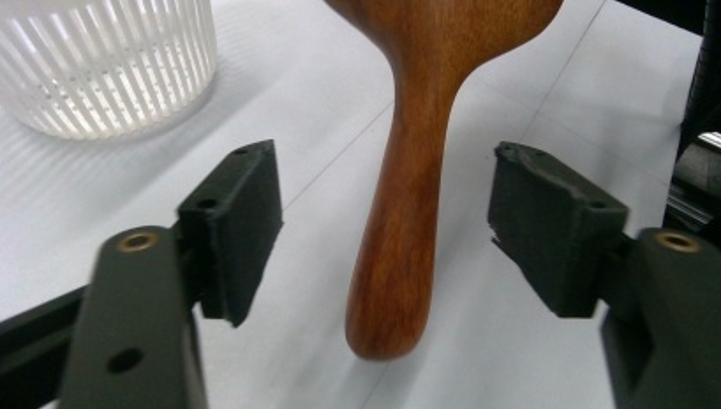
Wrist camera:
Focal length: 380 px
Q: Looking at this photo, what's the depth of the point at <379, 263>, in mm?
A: ~116 mm
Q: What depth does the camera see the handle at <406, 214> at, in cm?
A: ~11.1 cm
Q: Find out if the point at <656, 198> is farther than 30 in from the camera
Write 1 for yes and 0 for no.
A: 0
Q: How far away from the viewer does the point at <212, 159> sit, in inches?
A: ~8.9 in
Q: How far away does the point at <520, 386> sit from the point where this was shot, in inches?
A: ~7.3 in
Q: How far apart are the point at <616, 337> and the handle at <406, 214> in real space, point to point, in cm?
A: ~5.7 cm
